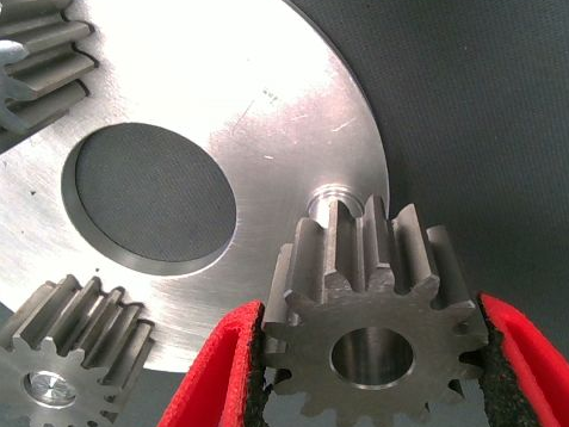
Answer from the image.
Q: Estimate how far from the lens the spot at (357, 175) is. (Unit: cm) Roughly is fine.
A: about 12 centimetres
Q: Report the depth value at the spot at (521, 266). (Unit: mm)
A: about 139 millimetres
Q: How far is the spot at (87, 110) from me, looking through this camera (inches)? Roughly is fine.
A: about 5 inches
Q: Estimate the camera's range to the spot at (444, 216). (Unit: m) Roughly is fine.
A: about 0.13 metres
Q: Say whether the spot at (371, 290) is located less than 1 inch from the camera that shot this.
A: nope
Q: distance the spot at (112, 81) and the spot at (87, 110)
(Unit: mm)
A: about 11 millimetres
